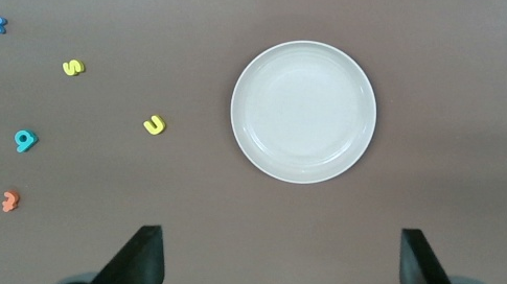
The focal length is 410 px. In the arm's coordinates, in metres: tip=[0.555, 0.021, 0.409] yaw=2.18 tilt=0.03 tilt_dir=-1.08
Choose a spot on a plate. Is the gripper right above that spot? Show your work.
Plate: pixel (303, 107)
Where the gripper would land: (310, 100)
Gap right in the image ≈ -0.010 m
Gap up in the image ≈ -0.010 m
Image right, in the arm's axes = (cos(yaw), sin(yaw)) = (cos(2.18), sin(2.18)) = (-0.572, 0.820)
Image up, in the arm's axes = (-sin(yaw), cos(yaw)) = (-0.820, -0.572)
Move = gap right × image right + gap up × image up = -0.010 × (-0.572, 0.820) + (-0.010) × (-0.820, -0.572) = (0.014, -0.002) m
New position = tip + move = (0.555, 0.021) + (0.014, -0.002) = (0.569, 0.019) m
Length of the move = √(0.014² + (-0.002)²) = 0.014 m
Lined up (within 0.02 m)? 0.014 < 0.02, so yes
